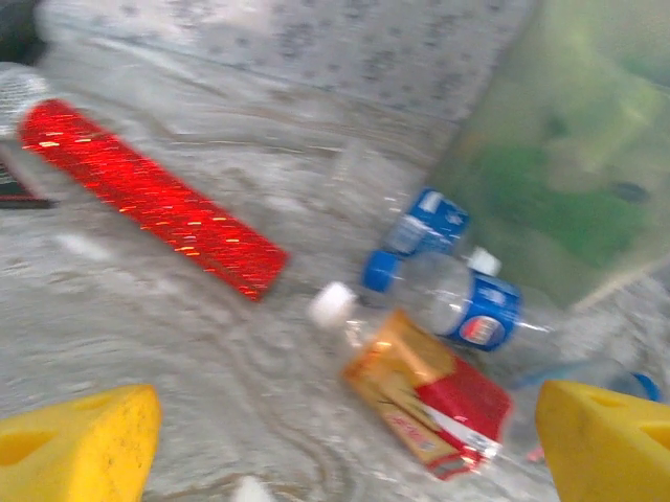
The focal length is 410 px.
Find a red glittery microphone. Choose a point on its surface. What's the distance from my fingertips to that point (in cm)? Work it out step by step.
Where the fingertips would meet: at (345, 405), depth ≈ 9.3 cm
Red glittery microphone: at (127, 180), depth ≈ 25.4 cm
Forward = object depth − fingertip depth = 25.4 − 9.3 = 16.1 cm
Right of the fingertips ≈ -13.4 cm
Down from the fingertips ≈ -7.9 cm
Straight-line distance = √(forward² + right² + down²) = √(16.1² + (-13.4)² + (-7.9)²) = 22.4 cm
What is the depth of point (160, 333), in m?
0.241
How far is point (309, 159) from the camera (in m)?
0.404
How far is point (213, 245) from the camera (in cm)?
25.5
